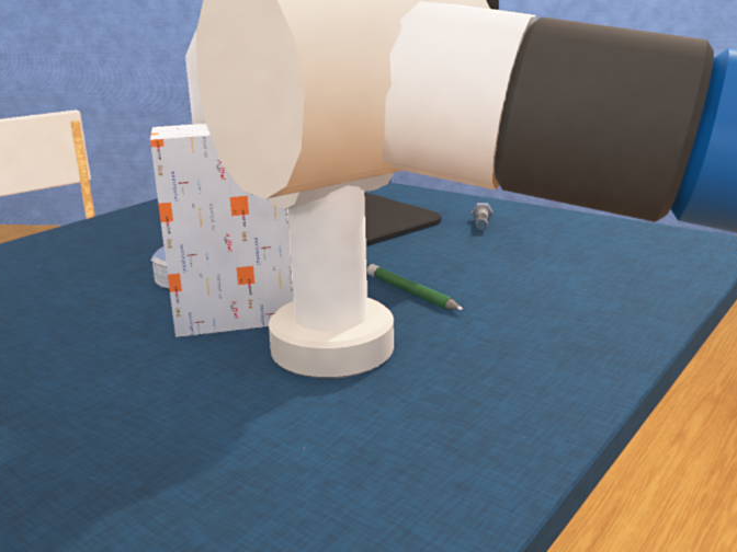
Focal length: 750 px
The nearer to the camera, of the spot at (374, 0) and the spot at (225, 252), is the spot at (374, 0).
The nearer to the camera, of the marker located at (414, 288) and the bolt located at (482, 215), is the marker.
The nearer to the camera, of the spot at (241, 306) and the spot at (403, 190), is the spot at (241, 306).
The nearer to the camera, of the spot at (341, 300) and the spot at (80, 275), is the spot at (341, 300).
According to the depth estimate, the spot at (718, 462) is 197.2 centimetres from the camera.
